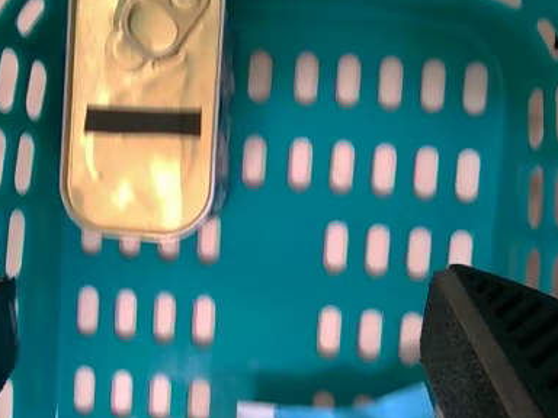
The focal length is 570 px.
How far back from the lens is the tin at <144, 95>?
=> approx. 20.3 centimeters
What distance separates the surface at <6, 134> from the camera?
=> approx. 21.1 centimeters
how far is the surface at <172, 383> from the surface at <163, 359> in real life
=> approx. 1.2 centimeters
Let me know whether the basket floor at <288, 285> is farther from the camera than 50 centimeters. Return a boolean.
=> false
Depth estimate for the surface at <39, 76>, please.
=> approx. 23.0 centimeters
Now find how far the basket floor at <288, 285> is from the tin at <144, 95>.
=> approx. 10.2 centimeters
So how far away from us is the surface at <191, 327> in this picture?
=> approx. 25.2 centimeters
